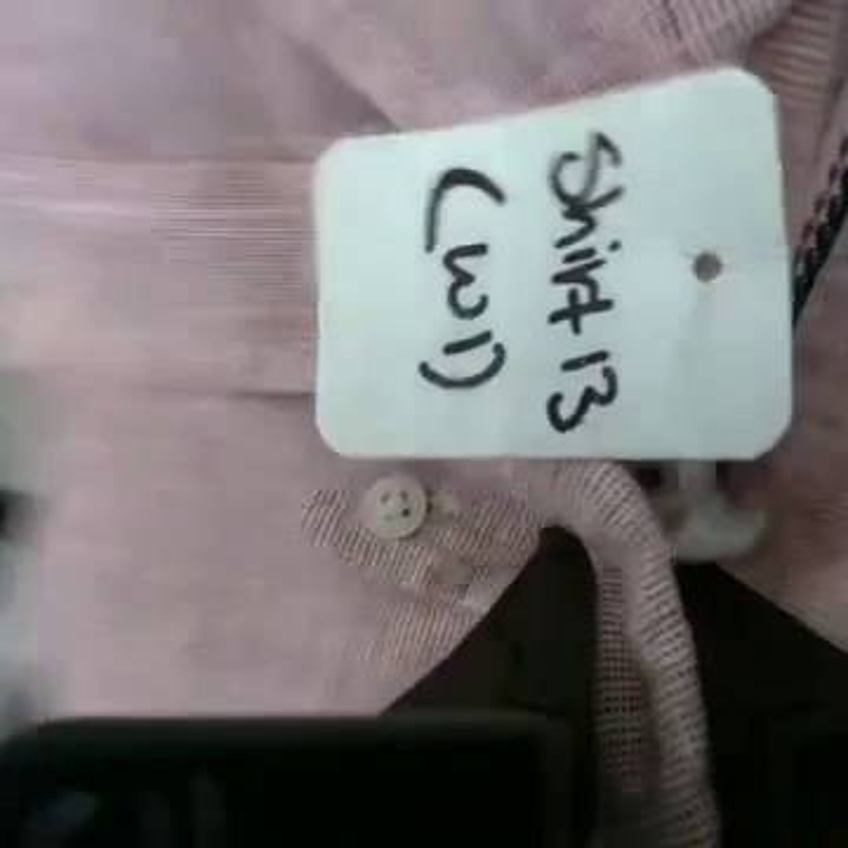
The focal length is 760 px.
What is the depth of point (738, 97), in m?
0.083
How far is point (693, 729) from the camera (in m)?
0.071
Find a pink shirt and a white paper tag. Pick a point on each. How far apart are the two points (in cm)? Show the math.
Pink shirt: pixel (604, 554), depth: about 8.6 cm
White paper tag: pixel (552, 272), depth: about 8.6 cm
Gap across the image: about 3.3 cm
Depth gap = 8.6 - 8.6 = 0.0 cm
Straight-line distance = sqrt(gap across the image^2 + depth gap^2) = sqrt(3.3^2 + 0.0^2) = 3.3 cm
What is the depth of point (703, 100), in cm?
8.3
